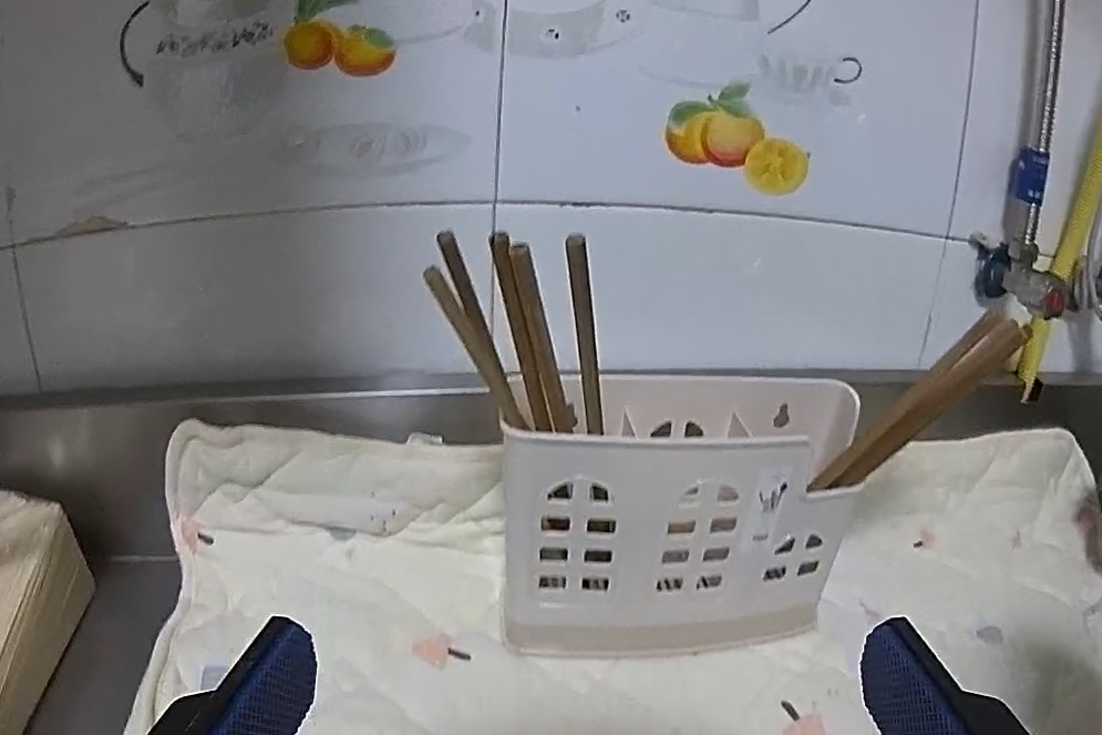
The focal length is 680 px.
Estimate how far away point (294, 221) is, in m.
0.362
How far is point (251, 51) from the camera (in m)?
0.308
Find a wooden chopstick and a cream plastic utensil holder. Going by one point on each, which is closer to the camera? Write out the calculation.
Wooden chopstick: pixel (473, 337), depth ≈ 26.5 cm
Cream plastic utensil holder: pixel (670, 533), depth ≈ 33.4 cm
Compare the depths: 26.5 < 33.4
Closer: wooden chopstick
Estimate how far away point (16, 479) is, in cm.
35.9
